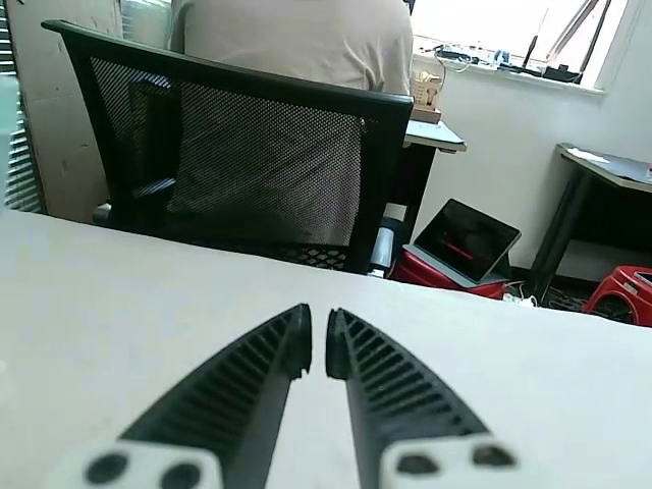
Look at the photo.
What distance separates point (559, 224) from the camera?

Estimated at 2233 mm.

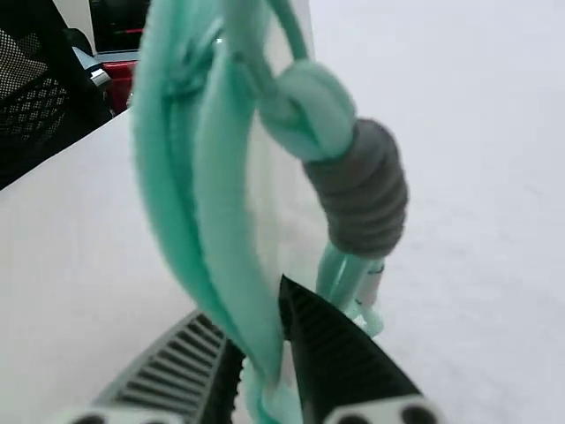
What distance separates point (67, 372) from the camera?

Estimated at 259 mm.

